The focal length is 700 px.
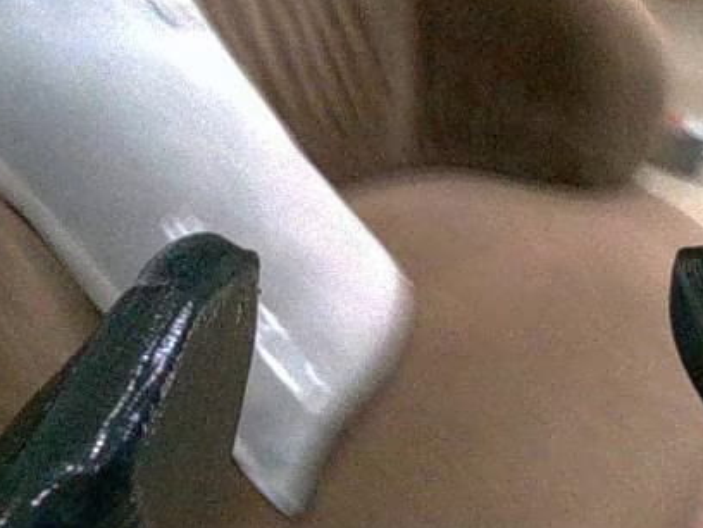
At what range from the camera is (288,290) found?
50.6 centimetres

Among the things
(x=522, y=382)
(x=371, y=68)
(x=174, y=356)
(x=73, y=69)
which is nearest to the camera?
(x=174, y=356)

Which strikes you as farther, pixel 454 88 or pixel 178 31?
pixel 454 88

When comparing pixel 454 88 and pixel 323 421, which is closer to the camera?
pixel 323 421

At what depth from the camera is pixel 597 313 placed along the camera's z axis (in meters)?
0.650

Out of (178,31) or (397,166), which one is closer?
(178,31)

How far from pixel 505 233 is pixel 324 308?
0.318 metres

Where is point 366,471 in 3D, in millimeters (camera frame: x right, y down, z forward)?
(12, 152, 526)

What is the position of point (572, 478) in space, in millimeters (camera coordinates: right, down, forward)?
(169, 163, 528)

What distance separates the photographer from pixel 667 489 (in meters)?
0.538

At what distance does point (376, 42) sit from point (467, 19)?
116mm

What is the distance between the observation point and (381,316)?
1.875 feet

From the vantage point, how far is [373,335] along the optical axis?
21.92 inches

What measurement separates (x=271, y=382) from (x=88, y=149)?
19.2cm

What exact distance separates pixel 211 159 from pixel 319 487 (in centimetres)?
24.7

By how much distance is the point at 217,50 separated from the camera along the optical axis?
1.843ft

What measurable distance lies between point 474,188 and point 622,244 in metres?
0.194

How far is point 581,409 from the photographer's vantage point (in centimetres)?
56.6

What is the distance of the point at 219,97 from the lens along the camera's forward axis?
0.520 m

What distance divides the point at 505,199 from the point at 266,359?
453 mm

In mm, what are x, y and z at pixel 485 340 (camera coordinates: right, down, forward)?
(120, 68, 617)

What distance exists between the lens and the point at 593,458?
21.22 inches

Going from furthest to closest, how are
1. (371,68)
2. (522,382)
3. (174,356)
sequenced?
(371,68) → (522,382) → (174,356)
